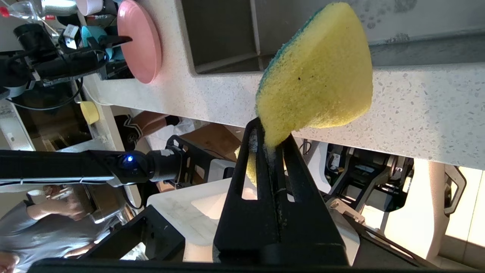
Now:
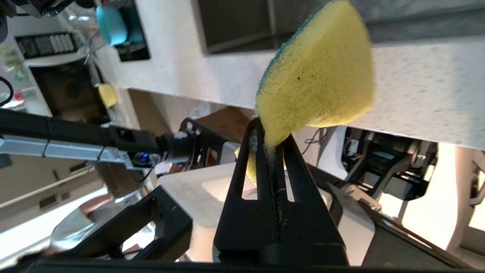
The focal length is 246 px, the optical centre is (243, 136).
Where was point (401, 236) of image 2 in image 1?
[384, 247]
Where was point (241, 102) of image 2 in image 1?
[229, 121]
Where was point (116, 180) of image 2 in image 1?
[96, 200]
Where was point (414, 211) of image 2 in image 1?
[395, 221]
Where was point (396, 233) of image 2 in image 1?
[380, 244]
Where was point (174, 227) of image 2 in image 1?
[166, 247]
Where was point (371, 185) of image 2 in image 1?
[354, 198]
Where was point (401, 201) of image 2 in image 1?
[382, 212]
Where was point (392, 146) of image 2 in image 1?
[372, 159]
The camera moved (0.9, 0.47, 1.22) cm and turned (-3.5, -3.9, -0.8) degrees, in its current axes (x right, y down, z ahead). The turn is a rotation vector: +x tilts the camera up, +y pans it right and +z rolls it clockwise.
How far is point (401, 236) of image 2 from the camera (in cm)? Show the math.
In image 1: (384, 247)
Lens distortion: small
With the camera's turn undone = (384, 247) rotated by (3.5, 3.9, 0.8) degrees = (402, 236)
Disparity in x = 402 - 401 = 1 px, too small to triangulate
Depth ≈ 33.7 cm
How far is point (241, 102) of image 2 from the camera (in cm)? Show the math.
In image 1: (229, 121)
Lens distortion: small
With the camera's turn undone = (229, 121) rotated by (3.5, 3.9, 0.8) degrees = (246, 106)
Disparity in x = 246 - 241 = 5 px, too small to triangulate
Depth ≈ 47.9 cm
